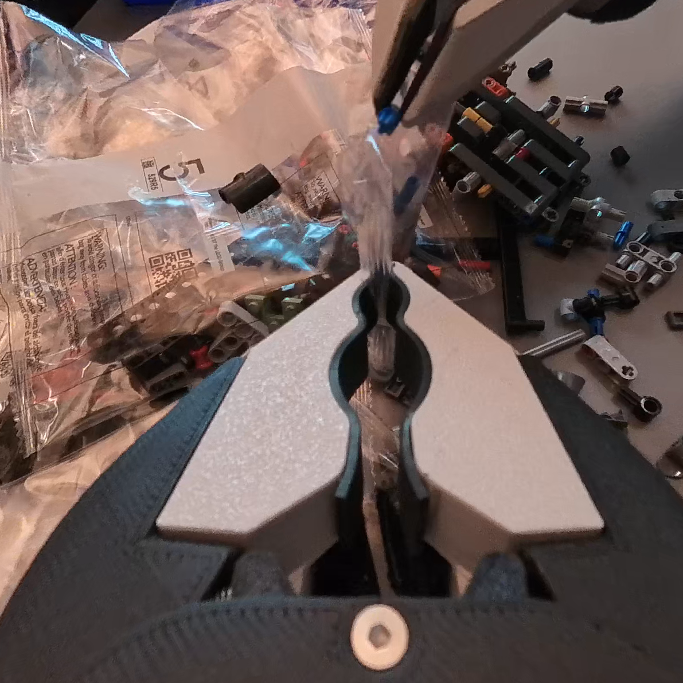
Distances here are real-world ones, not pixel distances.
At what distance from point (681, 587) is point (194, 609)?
5.8 cm

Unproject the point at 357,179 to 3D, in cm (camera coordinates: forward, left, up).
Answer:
(12.1, -0.5, 4.3)

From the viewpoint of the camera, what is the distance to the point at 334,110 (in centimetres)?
21.8

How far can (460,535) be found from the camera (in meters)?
0.068

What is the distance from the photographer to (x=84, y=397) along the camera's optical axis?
0.180 meters

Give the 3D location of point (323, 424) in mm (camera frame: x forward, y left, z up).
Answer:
(81, 2, -14)

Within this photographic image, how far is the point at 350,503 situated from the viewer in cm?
7.6

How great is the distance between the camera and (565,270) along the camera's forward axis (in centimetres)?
21.1

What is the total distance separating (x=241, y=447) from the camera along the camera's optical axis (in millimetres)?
78

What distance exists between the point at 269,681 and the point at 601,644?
0.034 m

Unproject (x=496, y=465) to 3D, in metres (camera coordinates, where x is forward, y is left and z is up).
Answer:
(0.071, -0.025, -0.019)

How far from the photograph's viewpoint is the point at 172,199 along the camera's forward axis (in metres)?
0.209

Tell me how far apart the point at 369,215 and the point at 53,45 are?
0.759 ft

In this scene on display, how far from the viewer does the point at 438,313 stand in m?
0.106

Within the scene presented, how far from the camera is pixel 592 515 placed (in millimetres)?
63
